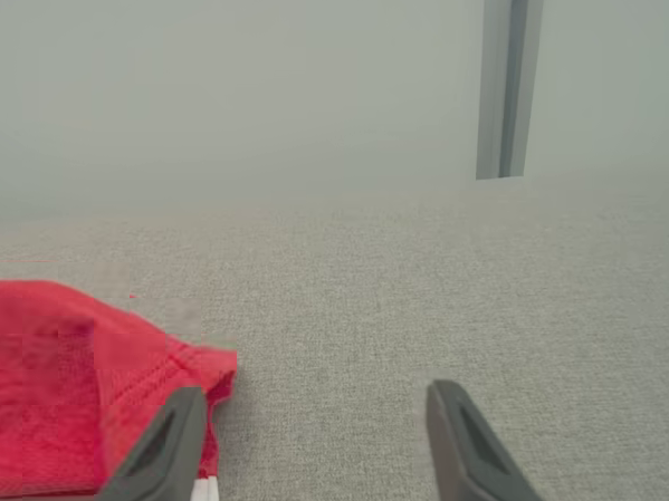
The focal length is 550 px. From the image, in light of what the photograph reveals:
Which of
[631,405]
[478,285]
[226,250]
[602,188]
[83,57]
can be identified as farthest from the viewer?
[83,57]

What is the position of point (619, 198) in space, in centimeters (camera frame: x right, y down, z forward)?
(20.4, -3.6, 41.7)

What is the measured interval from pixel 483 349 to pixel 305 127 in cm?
56.1

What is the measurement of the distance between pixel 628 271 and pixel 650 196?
5.06 inches

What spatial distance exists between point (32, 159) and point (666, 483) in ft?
2.75

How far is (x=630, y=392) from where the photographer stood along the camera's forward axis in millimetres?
231

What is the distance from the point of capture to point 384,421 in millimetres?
220

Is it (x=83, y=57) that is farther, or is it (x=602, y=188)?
(x=83, y=57)

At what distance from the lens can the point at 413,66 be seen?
73.7 cm

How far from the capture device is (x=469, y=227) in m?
0.38

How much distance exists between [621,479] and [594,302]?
0.12 metres

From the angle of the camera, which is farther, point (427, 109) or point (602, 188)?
point (427, 109)

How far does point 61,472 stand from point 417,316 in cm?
17.9

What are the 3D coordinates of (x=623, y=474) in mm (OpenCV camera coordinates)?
(106, 81, 194)

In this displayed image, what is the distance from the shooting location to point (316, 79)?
2.436 feet

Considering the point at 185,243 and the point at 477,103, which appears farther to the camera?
the point at 477,103

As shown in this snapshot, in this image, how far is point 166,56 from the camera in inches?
28.79

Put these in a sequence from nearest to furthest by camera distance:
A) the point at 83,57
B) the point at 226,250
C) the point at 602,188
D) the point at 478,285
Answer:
the point at 478,285, the point at 226,250, the point at 602,188, the point at 83,57

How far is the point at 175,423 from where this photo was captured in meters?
0.09

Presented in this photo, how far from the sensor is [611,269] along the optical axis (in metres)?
0.32

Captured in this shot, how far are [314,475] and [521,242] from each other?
0.722 feet

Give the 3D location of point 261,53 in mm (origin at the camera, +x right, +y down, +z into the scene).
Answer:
(-92, -240, 730)

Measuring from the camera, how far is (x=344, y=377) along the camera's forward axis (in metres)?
0.24
